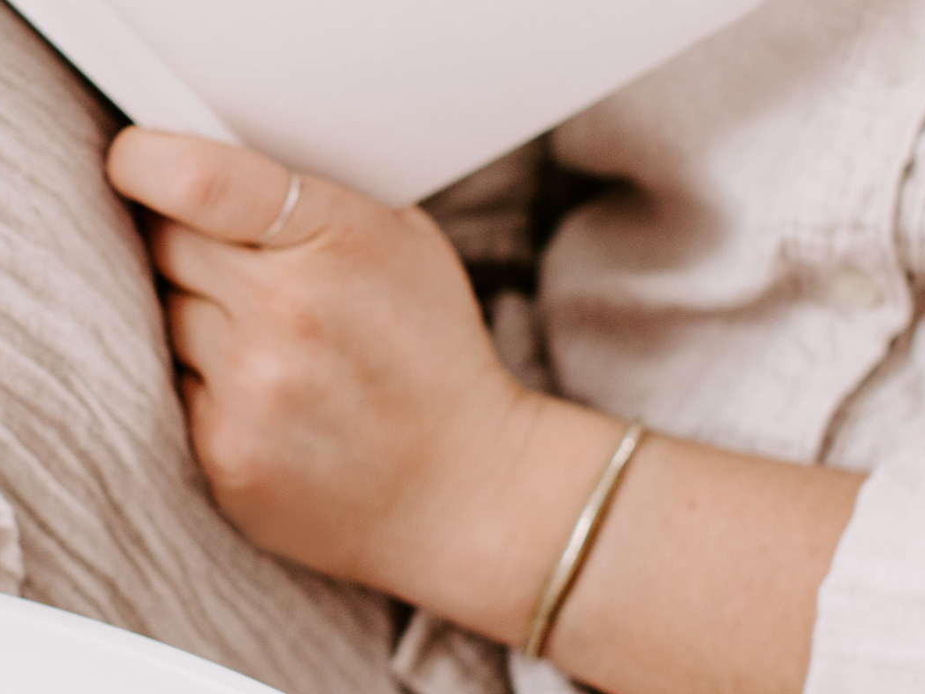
How far is the thin gold bracelet located at 579,541 from where the picture was taken?
=> about 65.5 centimetres
how far between the thin gold bracelet located at 579,541 and the point at 306,370
=> about 9.9 centimetres
Length of the straight line joining the point at 613,360 and the point at 338,12?
=> about 20.5 centimetres
